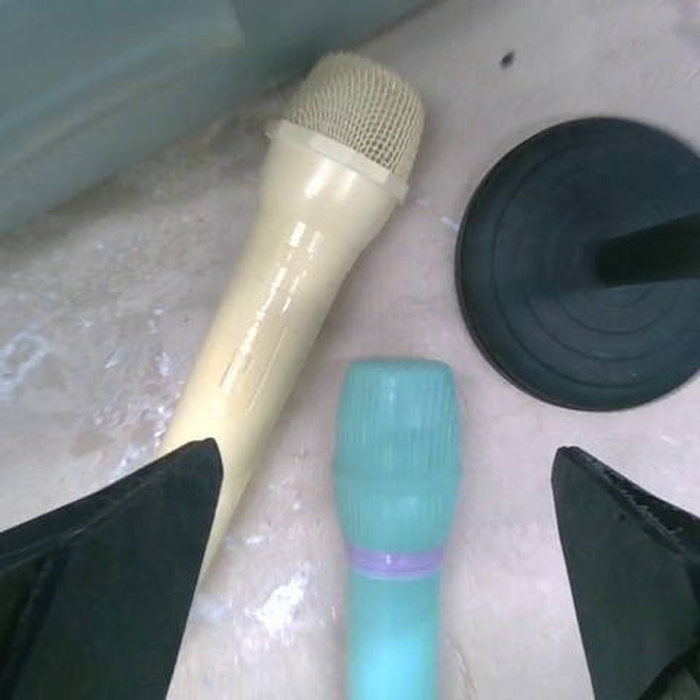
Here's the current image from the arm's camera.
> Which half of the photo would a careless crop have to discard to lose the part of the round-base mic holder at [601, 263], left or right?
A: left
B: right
B
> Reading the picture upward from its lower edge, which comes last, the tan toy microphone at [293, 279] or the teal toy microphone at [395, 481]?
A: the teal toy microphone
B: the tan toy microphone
B
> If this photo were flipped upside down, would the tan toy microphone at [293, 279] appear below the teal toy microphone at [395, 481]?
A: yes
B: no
A
